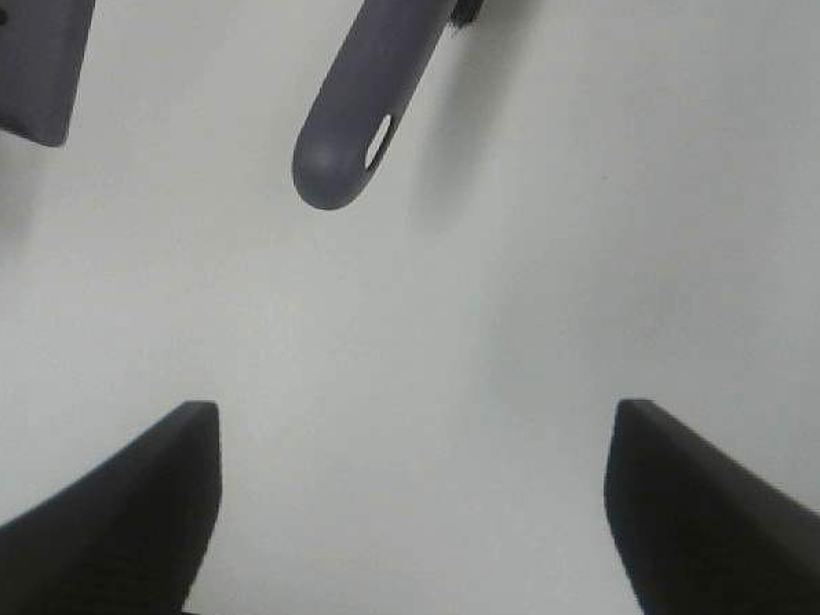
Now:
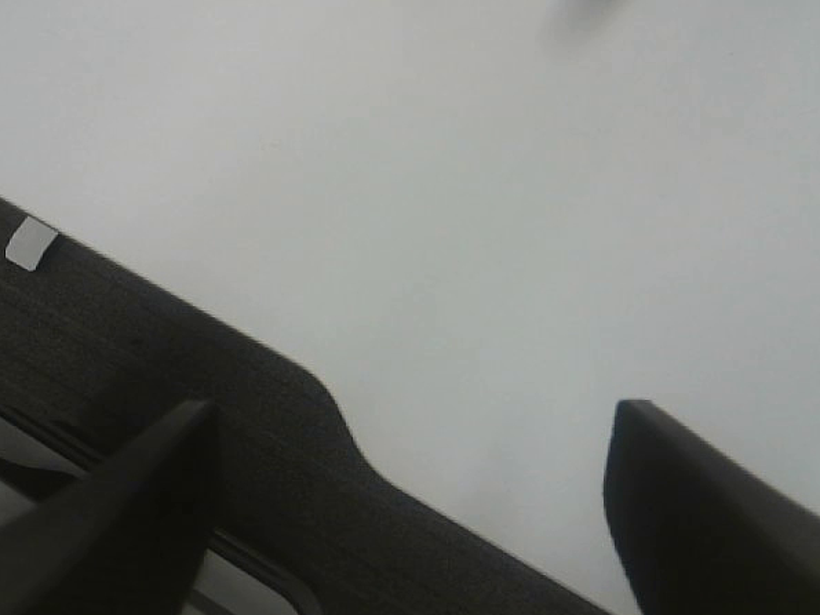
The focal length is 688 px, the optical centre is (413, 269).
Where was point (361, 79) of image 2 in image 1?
[256, 343]
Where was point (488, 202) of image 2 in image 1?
[417, 432]
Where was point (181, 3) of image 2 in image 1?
[50, 321]
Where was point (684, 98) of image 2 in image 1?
[572, 259]
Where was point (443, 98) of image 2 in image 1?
[341, 337]
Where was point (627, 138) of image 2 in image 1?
[529, 321]
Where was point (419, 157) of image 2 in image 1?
[339, 408]
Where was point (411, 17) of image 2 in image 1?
[281, 257]
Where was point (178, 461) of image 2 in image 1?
on the gripper
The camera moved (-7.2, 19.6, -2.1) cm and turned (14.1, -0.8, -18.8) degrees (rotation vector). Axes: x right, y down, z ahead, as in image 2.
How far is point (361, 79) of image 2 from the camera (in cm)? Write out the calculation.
Same point in image 1: (256, 343)
Lens distortion: small
With the camera's turn undone = (256, 343) rotated by (-14.1, 0.8, 18.8) degrees = (214, 462)
Parallax in y = 462 - 79 = 383 px
Pixels from centre = 462 - 269 = 193 px
Depth = (focal length * move down - pixels from centre * move ahead) / parallax = (688 * 19.6 - 193 * (-2.1)) / 383 = (13484.8 - (-405.3)) / 383 = 13890.1 / 383 = 36.3 cm
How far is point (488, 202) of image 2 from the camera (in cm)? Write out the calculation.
Same point in image 1: (417, 432)
Lens distortion: small
With the camera's turn undone = (417, 432) rotated by (-14.1, 0.8, 18.8) degrees = (340, 616)
Parallax in y = 616 - 202 = 414 px
Pixels from centre = 616 - 269 = 347 px
Depth = (focal length * move down - pixels from centre * move ahead) / parallax = (688 * 19.6 - 347 * (-2.1)) / 414 = (13484.8 - (-728.7)) / 414 = 14213.5 / 414 = 34.3 cm
